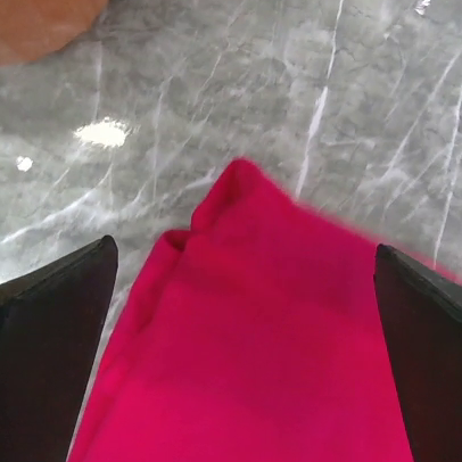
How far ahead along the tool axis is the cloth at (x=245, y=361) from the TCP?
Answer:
0.4 inches
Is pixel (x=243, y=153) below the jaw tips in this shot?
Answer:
no
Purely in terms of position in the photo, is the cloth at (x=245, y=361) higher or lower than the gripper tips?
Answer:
lower
